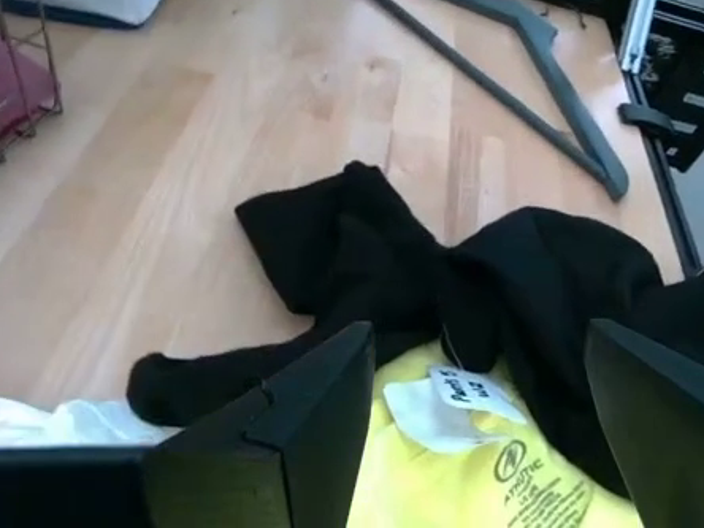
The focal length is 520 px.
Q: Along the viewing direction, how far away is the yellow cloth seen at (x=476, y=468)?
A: About 195 millimeters.
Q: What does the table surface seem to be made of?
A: Light-coloured wood
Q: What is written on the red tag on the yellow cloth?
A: The tag is white, not red; its handwriting is hard to read.
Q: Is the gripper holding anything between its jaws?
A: No, its jaws are open above the yellow and black cloths, and it doesn't seem to be gripping anything.
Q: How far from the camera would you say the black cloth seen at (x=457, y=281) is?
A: About 239 millimeters.
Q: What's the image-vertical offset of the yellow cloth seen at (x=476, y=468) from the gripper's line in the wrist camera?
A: Down 90 millimeters.
